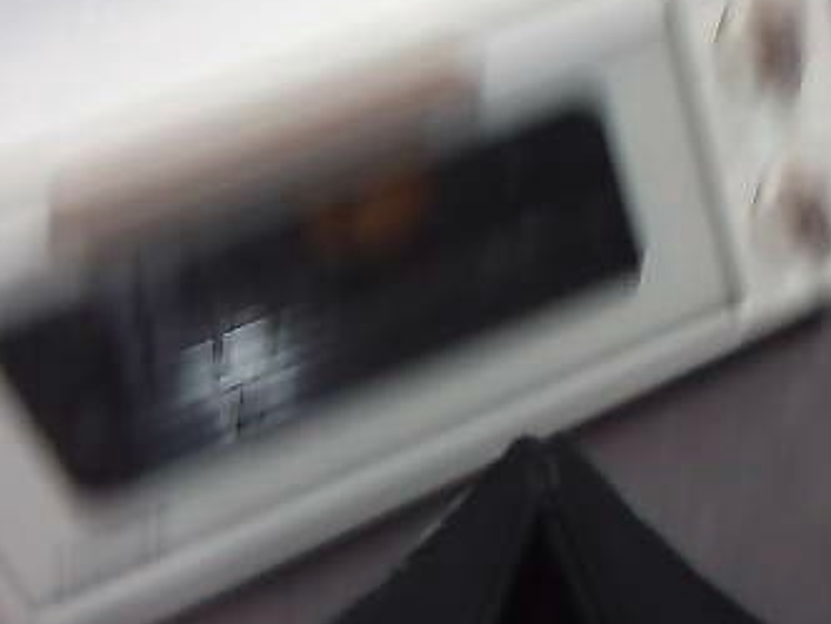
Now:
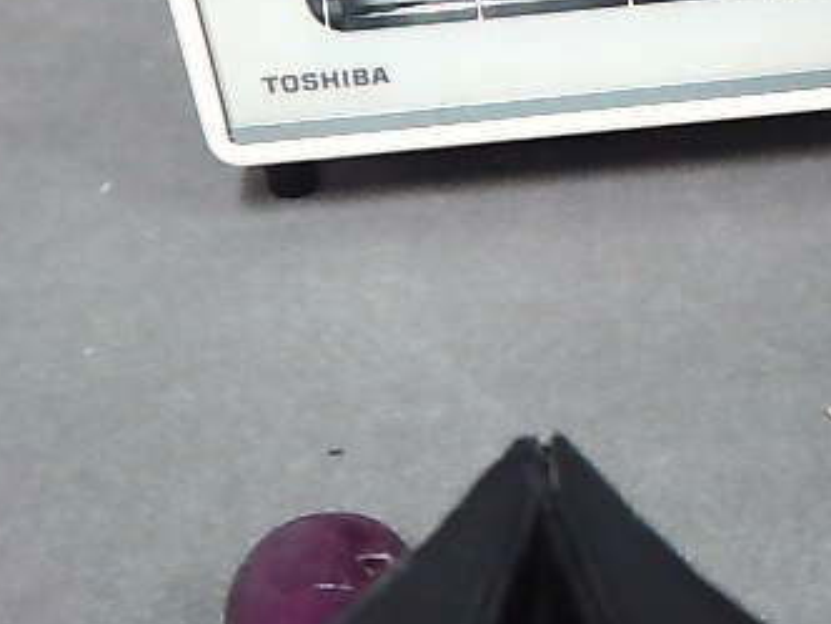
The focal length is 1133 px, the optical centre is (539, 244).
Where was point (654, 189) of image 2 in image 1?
hidden
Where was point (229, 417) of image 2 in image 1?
out of view
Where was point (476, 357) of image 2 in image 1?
out of view
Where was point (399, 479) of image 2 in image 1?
out of view
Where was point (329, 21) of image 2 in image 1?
[101, 480]
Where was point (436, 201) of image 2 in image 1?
[240, 589]
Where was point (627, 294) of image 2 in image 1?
out of view
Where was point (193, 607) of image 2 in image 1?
out of view
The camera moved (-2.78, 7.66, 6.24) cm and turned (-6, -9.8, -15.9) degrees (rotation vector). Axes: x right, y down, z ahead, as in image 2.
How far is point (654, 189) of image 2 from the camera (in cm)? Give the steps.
In image 1: hidden, so can't triangulate
Estimated depth ≈ 40.7 cm
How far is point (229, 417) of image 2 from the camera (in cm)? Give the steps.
In image 1: out of view, so can't triangulate
Estimated depth ≈ 32.1 cm
